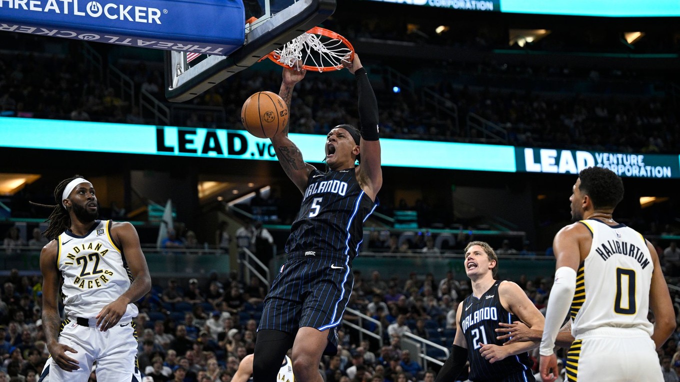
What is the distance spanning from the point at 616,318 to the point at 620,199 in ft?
2.63

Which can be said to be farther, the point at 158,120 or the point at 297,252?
the point at 158,120

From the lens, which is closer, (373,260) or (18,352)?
(18,352)

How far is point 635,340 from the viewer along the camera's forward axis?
171 inches

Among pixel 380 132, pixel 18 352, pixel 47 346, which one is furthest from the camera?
pixel 380 132

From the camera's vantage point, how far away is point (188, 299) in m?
16.6

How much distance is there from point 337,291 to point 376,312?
11.4 meters

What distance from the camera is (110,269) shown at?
19.9 feet

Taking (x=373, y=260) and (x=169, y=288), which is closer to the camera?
(x=169, y=288)

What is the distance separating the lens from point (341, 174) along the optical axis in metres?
6.11

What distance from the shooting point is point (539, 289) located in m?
20.3

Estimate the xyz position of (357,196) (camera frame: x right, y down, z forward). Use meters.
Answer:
(0.13, 0.04, 5.96)

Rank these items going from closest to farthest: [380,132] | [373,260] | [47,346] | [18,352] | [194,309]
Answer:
1. [47,346]
2. [18,352]
3. [194,309]
4. [373,260]
5. [380,132]

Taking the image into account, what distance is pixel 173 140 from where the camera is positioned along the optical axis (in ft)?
75.7

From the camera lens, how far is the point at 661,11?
34.3 meters

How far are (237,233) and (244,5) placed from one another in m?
15.5

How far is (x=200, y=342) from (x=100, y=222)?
7.74 m

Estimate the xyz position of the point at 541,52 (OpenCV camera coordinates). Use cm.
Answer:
(833, -575, 3328)

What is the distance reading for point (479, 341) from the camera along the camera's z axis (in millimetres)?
6629

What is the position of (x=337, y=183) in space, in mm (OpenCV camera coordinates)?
(-21, -60, 6023)

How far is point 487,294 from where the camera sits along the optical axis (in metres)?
6.80

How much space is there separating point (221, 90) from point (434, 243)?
27.9 feet

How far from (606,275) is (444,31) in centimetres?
3158
